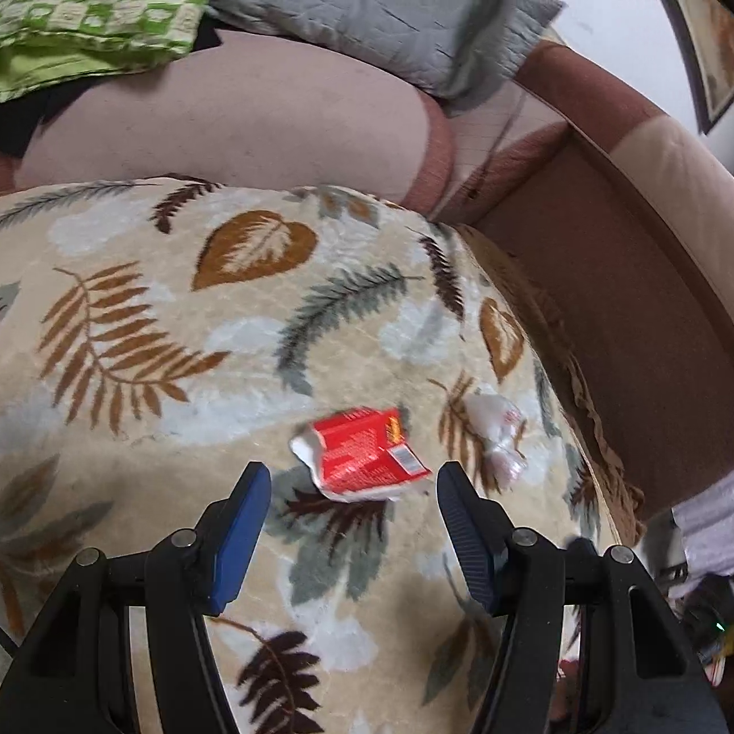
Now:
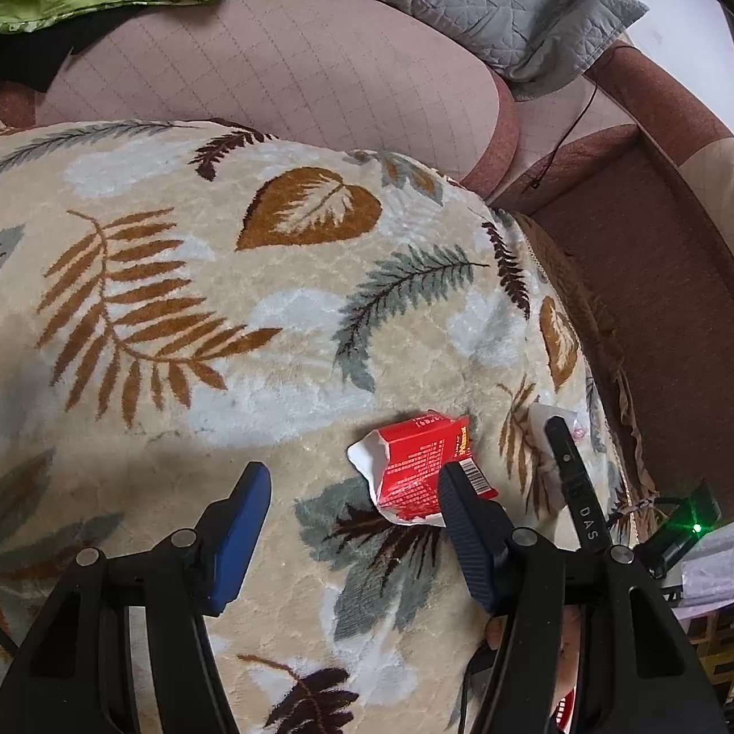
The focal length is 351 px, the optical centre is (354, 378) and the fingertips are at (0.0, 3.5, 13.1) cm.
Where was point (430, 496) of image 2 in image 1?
[367, 479]
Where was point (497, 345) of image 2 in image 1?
[429, 346]
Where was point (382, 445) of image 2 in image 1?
[316, 436]
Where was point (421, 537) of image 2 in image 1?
[364, 515]
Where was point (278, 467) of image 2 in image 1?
[232, 460]
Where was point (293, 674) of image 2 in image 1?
[258, 636]
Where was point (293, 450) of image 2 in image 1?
[245, 445]
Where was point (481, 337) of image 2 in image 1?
[413, 341]
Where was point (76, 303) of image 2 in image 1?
[68, 342]
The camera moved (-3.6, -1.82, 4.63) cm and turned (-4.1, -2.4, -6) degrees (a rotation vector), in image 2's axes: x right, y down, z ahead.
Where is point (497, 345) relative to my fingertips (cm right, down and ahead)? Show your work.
In image 1: (429, 346)
Lens distortion: too large to triangulate
Depth by eye ≈ 31.3 cm
Right of the camera ≈ 13.6 cm
Down from the camera ≈ -3.1 cm
Offset = (right, down, depth) − fingertips = (13.6, -3.1, 31.3) − (0.0, 3.5, 13.1) = (13.6, -6.6, 18.2) cm
Would closing now pinch that exact spot? no
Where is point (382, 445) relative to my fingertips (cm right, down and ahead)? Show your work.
In image 1: (316, 436)
Lens distortion: small
With the camera's turn undone = (316, 436) rotated by (4.1, 2.4, 6) degrees = (327, 407)
Parallax in x = 327 − 382 = -55 px
Pixels from centre = 327 − 354 = -27 px
Depth = (focal length × move right − pixels from centre × move ahead) ÷ parallax = (351 × (-3.6) − (-27) × 4.63) ÷ (-55) = (-1263.6 − (-125.01)) ÷ (-55) = -1138.59 ÷ (-55) = 20.7 cm
Right of the camera = (x − centre x) × depth ÷ focal length = (382 − 354) × 20.7 ÷ 351 = 1.7 cm
Down from the camera = (y − centre y) × depth ÷ focal length = (445 − 378) × 20.7 ÷ 351 = 4.0 cm
Offset = (right, down, depth) − fingertips = (1.7, 4.0, 20.7) − (0.0, 3.5, 13.1) = (1.7, 0.5, 7.6) cm
Would closing now pinch that exact spot? no
